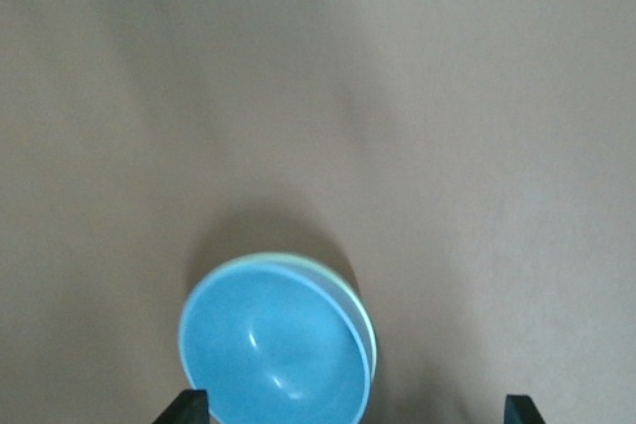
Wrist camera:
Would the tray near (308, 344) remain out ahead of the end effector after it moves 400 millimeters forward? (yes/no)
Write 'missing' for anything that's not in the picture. missing
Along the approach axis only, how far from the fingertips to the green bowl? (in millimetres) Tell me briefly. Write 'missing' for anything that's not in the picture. That'd be 177 millimeters.
